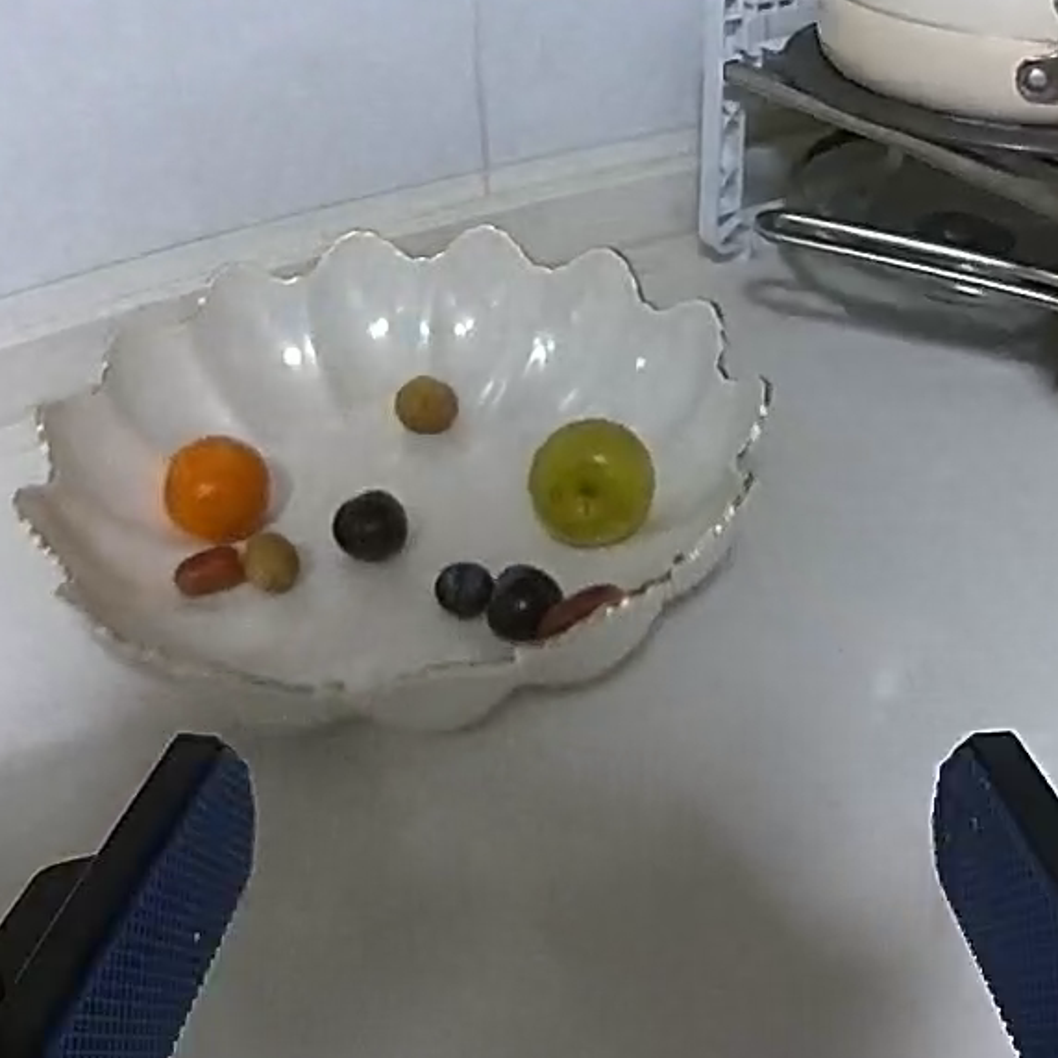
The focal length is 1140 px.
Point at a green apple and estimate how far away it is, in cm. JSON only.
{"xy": [592, 485], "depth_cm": 42.1}
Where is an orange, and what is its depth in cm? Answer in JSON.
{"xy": [211, 476], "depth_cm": 43.2}
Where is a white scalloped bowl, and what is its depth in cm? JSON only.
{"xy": [295, 369], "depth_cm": 51.0}
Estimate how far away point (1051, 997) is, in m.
0.081
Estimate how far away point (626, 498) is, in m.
0.422
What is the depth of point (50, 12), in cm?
45.9
